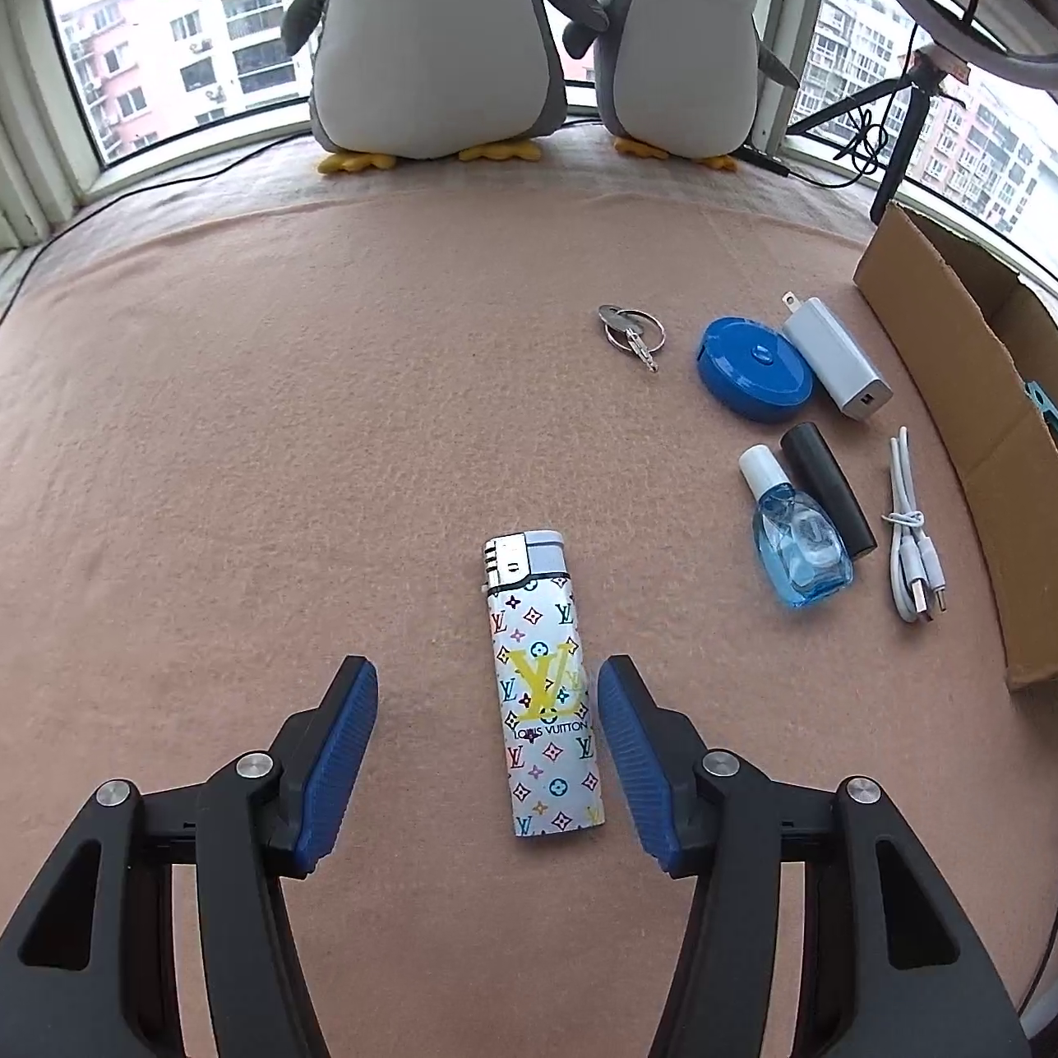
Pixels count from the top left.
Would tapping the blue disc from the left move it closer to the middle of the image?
no
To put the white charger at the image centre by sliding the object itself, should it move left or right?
left
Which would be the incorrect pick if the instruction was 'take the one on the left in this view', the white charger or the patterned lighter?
the white charger
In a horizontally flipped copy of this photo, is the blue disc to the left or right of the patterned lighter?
left
